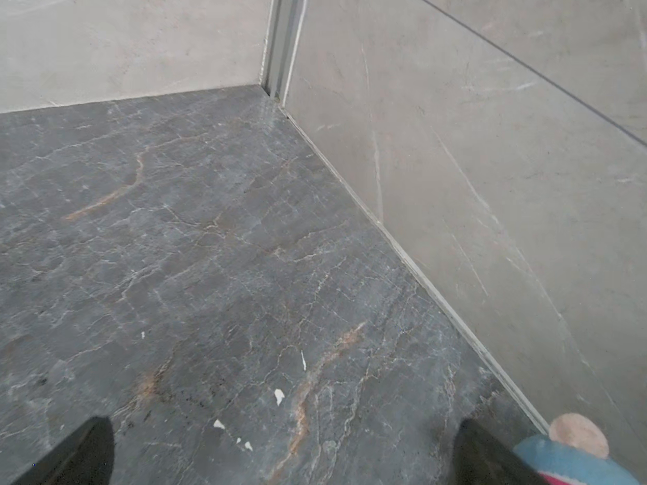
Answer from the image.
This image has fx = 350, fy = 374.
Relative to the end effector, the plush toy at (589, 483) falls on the right.
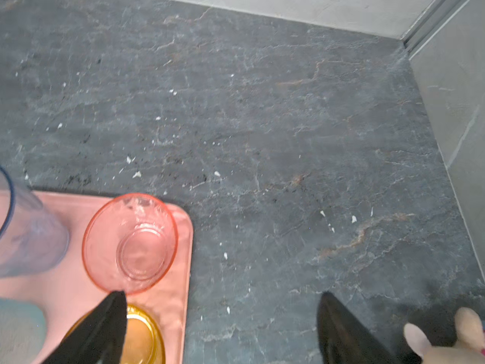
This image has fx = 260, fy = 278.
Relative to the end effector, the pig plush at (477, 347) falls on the right.
